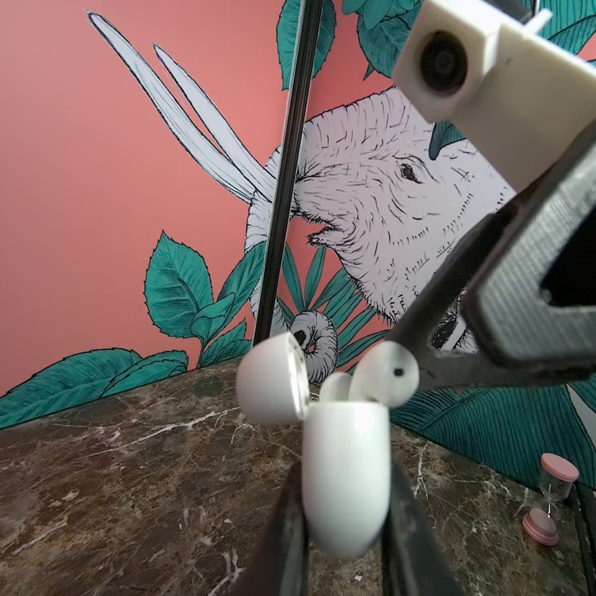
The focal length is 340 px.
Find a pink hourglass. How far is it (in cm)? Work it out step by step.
Pixel: (557, 473)
Opposite edges: (536, 540), (562, 458)
Apparent size = sqrt((562 - 536)^2 + (540 - 458)^2) = 86 px
Physical size ≈ 11.1 cm
Depth = focal length * physical size / apparent size = 340 * 11.1 / 86 = 43.9 cm
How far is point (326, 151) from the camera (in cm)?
82.0
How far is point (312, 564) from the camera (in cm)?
36.0
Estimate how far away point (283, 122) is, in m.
0.831
